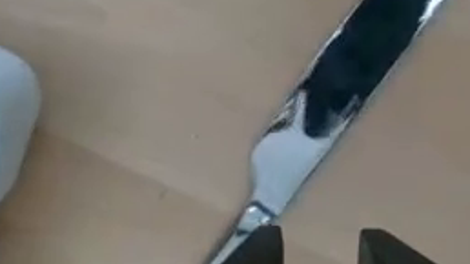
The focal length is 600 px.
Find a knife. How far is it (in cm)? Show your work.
Location: (372, 19)
Opposite edges: (308, 70), (360, 110)
Span in the image = √((360 − 308)² + (110 − 70)²) = 66 px
True span ≈ 2.0 cm
Distance from the camera = focal length × true span ÷ span in the image = 600 × 2.0 ÷ 66 = 18.2 cm
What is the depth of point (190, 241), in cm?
20.7
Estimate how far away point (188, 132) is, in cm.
19.5
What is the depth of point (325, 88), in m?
0.183
